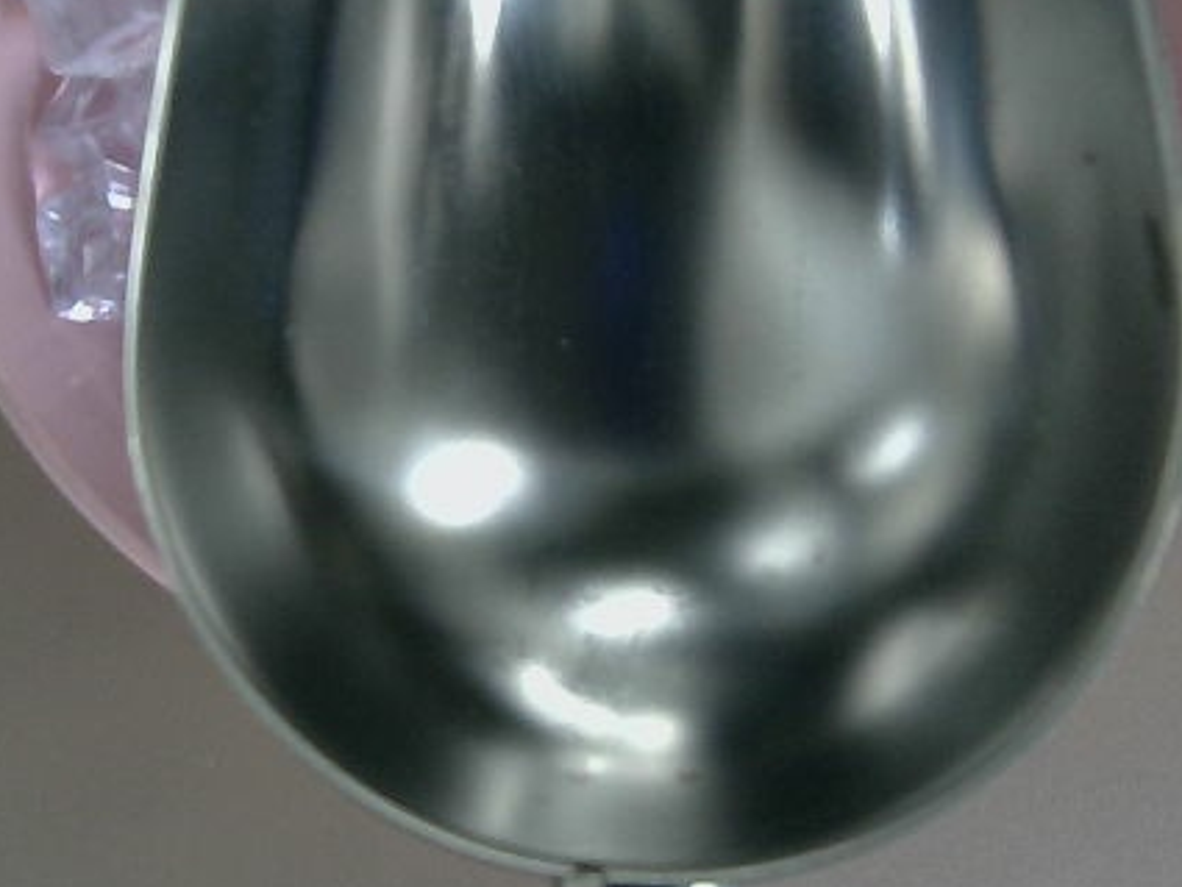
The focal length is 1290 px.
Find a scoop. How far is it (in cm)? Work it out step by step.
Position in the image: (663, 298)
Endpoints: (132, 411), (1180, 411)
Span in the image = 1180 - 132 = 1048 px
Physical span: about 10.9 cm
Depth = focal length * physical span / span in the image = 1290 * 10.9 / 1048 = 13.4 cm
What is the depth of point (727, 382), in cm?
13.6
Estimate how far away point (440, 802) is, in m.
0.121
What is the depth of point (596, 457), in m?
0.137
